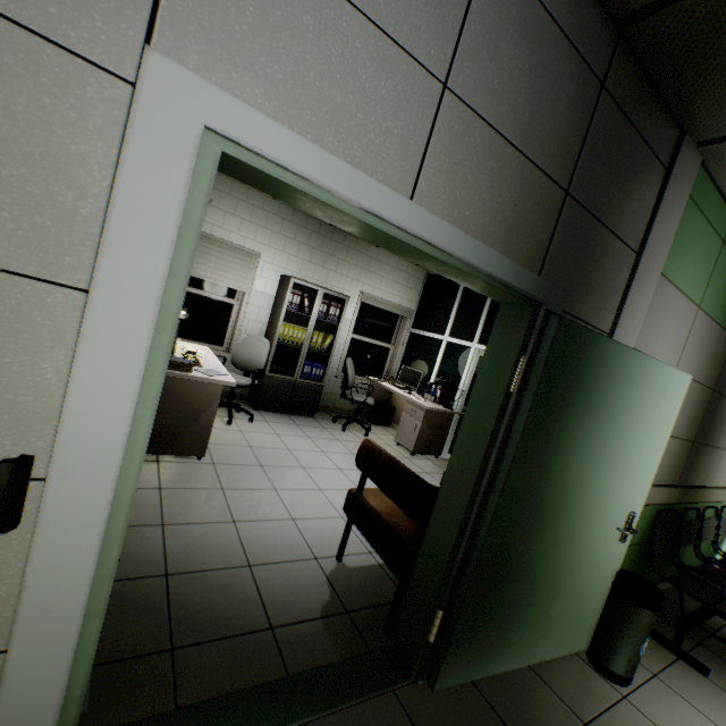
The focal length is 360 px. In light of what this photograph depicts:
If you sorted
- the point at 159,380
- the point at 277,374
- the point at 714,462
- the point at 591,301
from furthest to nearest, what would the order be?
the point at 277,374
the point at 714,462
the point at 591,301
the point at 159,380

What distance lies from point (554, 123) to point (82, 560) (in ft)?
7.49

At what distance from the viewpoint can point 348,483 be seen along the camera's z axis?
4152 mm

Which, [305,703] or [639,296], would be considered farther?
[639,296]

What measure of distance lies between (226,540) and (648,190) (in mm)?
3463

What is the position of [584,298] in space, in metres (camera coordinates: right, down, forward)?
(1.19, -0.34, 1.95)

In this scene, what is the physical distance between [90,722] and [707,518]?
543cm

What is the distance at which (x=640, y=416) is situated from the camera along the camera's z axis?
2211 millimetres

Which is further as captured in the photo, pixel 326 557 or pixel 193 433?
pixel 193 433

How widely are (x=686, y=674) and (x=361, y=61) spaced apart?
13.9 ft

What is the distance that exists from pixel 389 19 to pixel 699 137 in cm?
205

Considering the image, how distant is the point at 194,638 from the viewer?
183 centimetres

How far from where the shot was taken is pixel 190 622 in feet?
6.25

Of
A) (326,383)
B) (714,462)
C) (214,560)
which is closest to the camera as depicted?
(214,560)

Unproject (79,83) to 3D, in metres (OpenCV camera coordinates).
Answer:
(-0.62, -0.61, 0.79)

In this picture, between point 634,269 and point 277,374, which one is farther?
point 277,374

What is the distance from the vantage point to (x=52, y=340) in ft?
2.84

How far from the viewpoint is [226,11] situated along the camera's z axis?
2.93 ft

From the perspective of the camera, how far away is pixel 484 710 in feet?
6.24

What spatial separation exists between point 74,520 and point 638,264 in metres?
2.78

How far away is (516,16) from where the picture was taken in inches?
52.2

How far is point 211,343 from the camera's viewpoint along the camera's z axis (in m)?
5.90

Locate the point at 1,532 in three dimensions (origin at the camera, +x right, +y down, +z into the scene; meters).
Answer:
(-0.86, 0.40, 0.86)
